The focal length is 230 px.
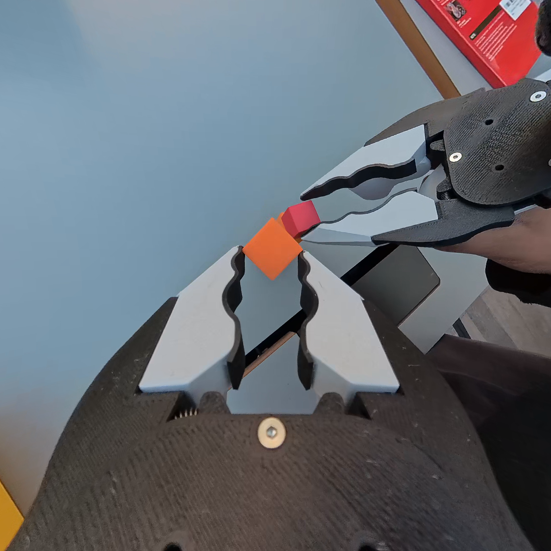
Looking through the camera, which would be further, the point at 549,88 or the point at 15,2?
the point at 15,2

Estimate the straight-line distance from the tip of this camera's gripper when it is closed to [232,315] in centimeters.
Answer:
7.4

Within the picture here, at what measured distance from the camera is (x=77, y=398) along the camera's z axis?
25.0 centimetres

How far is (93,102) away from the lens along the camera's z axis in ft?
0.994

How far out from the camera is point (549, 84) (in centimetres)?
12.4

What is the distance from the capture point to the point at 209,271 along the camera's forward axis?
11.1 centimetres

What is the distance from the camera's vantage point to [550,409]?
8.65 inches

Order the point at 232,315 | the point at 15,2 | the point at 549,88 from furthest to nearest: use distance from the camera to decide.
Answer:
the point at 15,2, the point at 549,88, the point at 232,315

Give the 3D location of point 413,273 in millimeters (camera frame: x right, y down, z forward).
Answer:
(228, -3, 382)

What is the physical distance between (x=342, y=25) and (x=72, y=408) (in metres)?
0.721

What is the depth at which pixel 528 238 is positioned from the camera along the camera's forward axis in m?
0.161

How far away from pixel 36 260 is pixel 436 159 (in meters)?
0.400

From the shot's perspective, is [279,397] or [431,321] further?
[431,321]

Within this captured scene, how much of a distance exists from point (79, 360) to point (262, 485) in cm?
30.8

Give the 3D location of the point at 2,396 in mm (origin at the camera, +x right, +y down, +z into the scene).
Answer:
(-279, 123, 236)

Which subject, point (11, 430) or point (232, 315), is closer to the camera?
point (232, 315)

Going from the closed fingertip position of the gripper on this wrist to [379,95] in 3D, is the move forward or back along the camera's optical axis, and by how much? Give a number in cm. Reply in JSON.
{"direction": "forward", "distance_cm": 27.3}

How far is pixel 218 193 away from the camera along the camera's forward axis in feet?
1.065

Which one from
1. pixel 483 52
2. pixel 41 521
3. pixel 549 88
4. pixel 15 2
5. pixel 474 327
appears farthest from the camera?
pixel 474 327

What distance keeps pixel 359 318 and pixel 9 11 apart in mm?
552

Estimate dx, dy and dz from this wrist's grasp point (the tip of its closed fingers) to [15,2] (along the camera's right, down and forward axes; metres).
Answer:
(-0.335, -0.338, 0.145)

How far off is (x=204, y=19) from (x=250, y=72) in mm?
106

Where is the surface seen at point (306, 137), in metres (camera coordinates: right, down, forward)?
(0.050, -0.223, 0.374)

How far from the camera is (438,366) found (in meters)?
0.329

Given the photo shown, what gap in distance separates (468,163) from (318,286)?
0.403 ft

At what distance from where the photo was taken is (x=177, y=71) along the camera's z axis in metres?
0.338

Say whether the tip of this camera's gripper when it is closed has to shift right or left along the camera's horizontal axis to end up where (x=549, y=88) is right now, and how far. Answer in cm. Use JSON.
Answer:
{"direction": "right", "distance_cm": 14.5}
